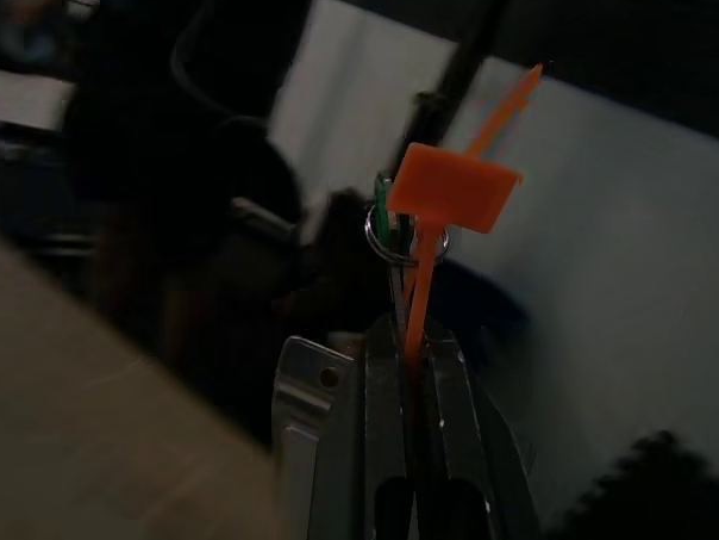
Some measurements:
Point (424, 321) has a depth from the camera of 0.091 m.
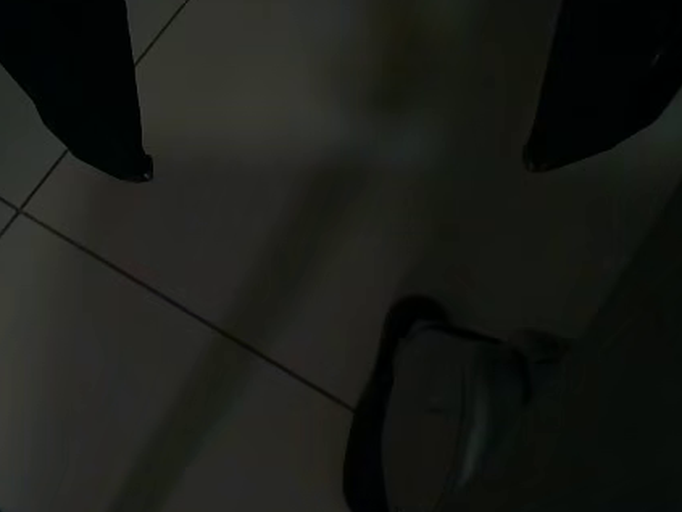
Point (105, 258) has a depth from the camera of 0.601 m.
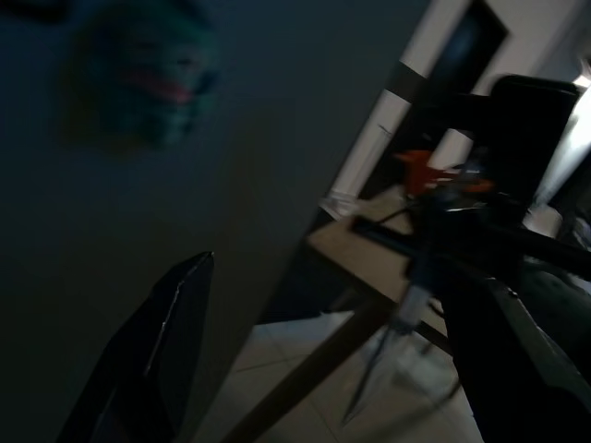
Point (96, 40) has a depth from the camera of 0.227 m.
